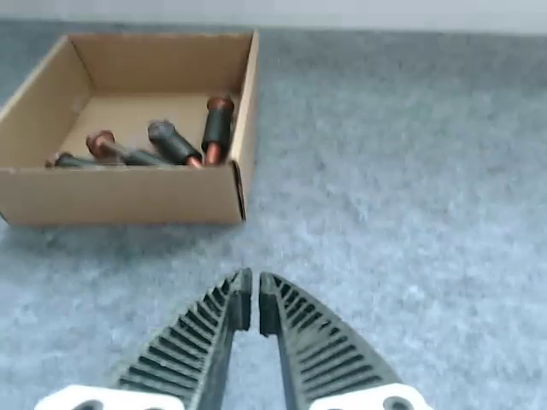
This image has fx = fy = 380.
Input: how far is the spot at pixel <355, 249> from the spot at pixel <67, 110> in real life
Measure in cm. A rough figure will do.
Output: approx 24 centimeters
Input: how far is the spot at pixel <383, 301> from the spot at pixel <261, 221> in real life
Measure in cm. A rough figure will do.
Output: approx 8 centimeters
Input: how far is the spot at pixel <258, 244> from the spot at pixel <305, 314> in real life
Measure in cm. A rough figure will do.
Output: approx 13 centimeters
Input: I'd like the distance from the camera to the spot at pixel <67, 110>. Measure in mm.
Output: Its depth is about 299 millimeters.
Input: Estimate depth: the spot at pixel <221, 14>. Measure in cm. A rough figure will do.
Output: The camera is 41 centimeters from the spot at pixel <221, 14>.
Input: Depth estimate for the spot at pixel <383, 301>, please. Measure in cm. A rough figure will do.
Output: It's 20 centimeters away.
